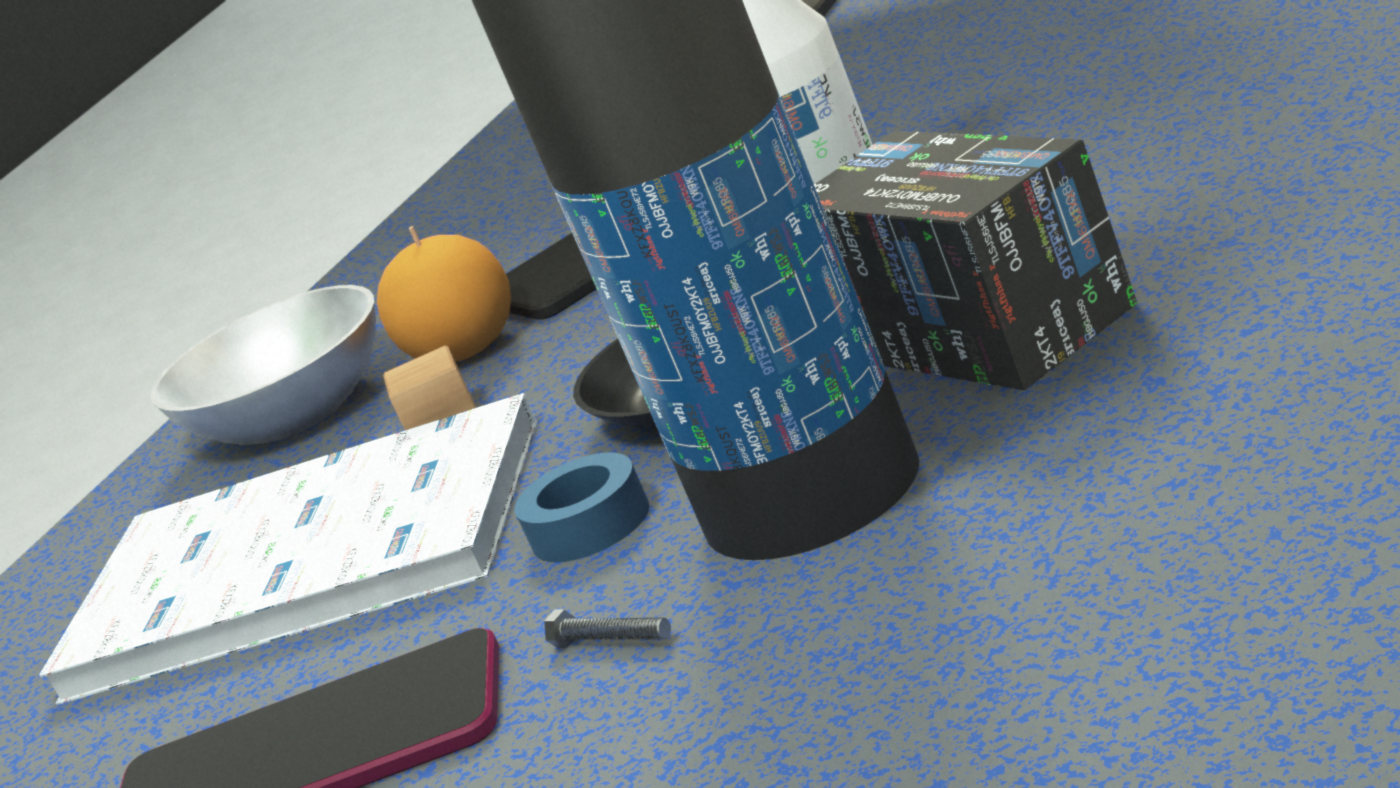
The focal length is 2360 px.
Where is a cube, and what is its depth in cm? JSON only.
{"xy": [428, 389], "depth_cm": 108.2}
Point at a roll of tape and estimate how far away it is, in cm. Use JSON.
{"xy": [582, 507], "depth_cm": 93.1}
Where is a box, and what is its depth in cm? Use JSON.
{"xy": [977, 252], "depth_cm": 89.6}
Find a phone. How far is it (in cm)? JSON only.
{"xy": [344, 726], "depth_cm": 86.8}
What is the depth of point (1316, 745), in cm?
66.1
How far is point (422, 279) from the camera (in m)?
1.147
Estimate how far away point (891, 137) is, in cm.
100.5
